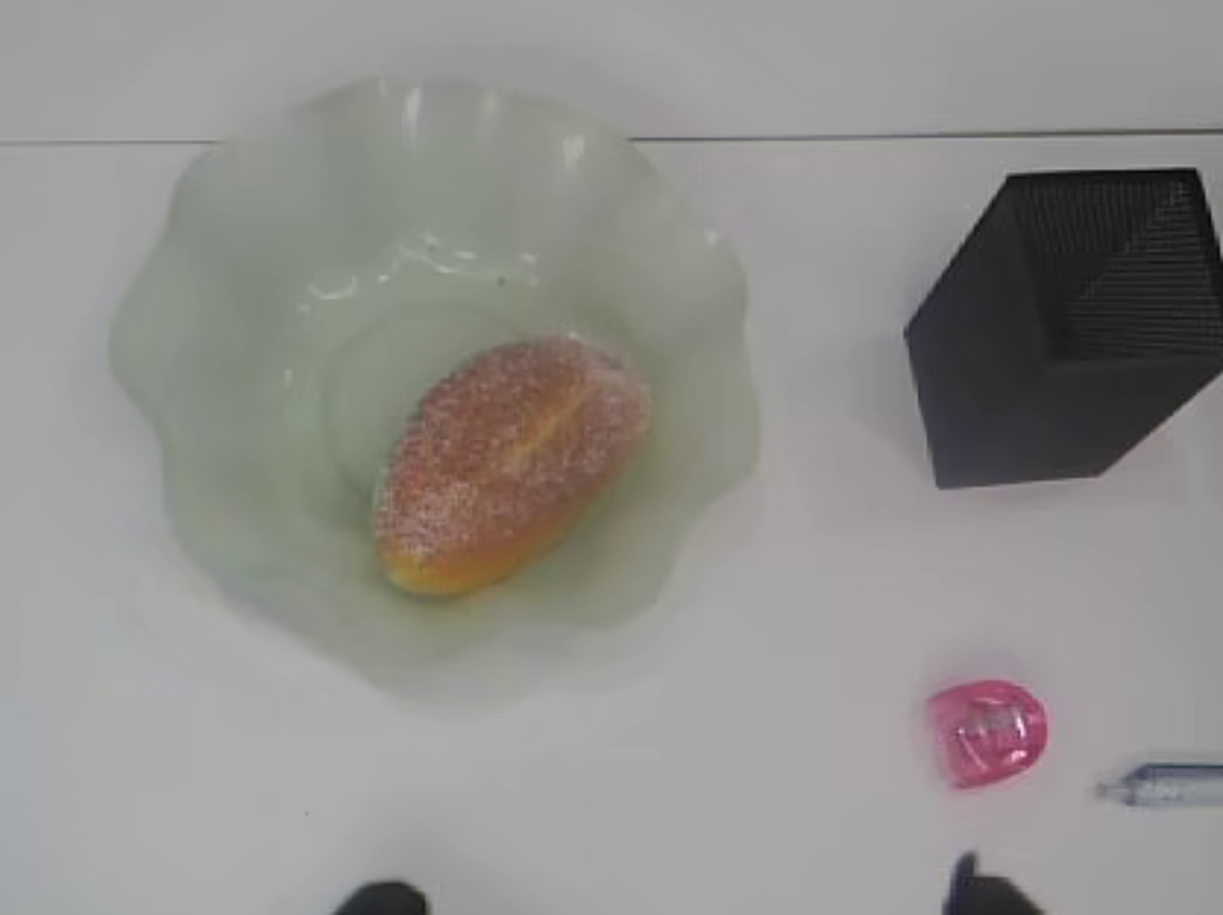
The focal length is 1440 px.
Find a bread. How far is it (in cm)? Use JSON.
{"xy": [529, 429], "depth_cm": 47.9}
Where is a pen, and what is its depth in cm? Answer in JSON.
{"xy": [1157, 784], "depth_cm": 53.5}
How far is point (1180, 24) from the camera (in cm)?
65.7
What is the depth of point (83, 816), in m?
0.478
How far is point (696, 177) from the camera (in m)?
0.592
